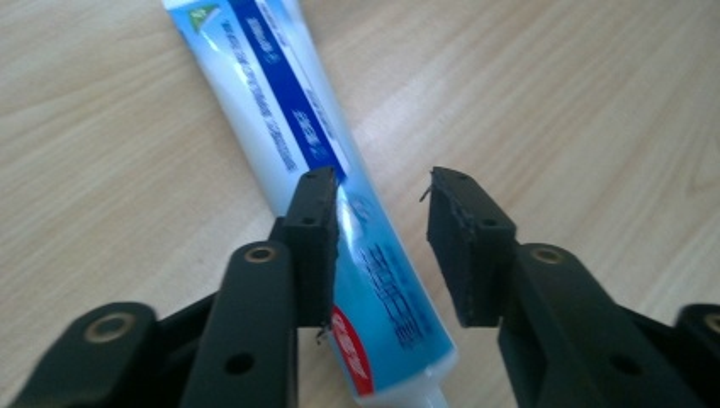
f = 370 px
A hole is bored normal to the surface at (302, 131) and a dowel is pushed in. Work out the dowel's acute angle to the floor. 87 degrees.
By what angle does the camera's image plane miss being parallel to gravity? 74 degrees.
